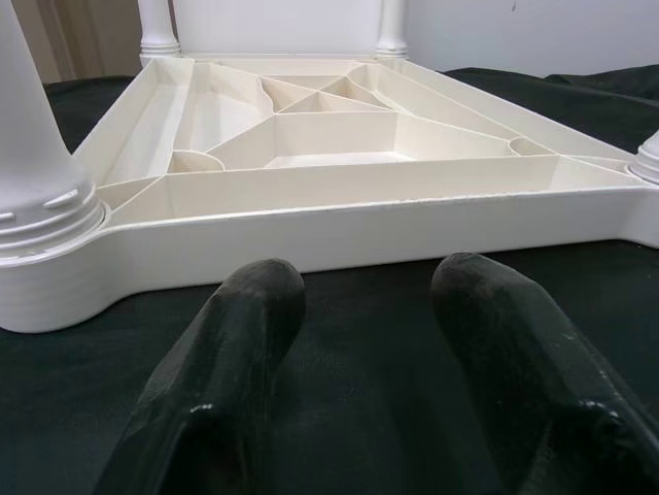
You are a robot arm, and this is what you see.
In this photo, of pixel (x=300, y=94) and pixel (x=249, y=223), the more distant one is pixel (x=300, y=94).
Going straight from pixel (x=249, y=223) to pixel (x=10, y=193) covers 3.1in.
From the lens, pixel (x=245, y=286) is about 3.1in away.
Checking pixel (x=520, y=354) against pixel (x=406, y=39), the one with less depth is pixel (x=520, y=354).
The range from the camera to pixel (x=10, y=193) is 5.2in.
